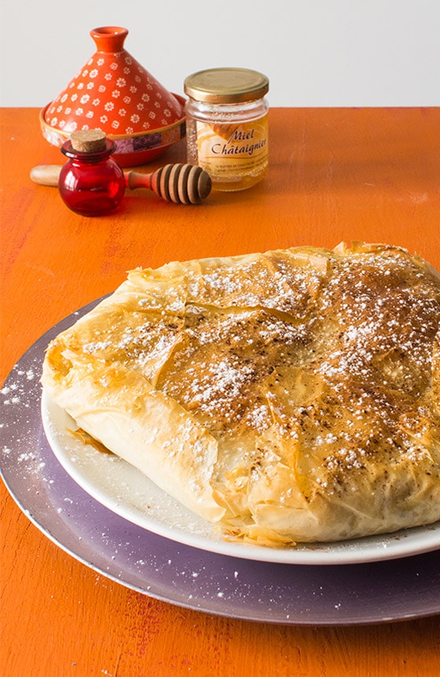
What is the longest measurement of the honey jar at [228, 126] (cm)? Roughly 9.4 cm.
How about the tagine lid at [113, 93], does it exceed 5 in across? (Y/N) N
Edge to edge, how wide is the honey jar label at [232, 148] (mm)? Around 55 mm across.
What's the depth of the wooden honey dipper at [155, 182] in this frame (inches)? That's 38.8 in.
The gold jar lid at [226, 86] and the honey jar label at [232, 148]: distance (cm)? Around 4.8 cm.
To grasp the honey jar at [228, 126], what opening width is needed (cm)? 6.3 cm
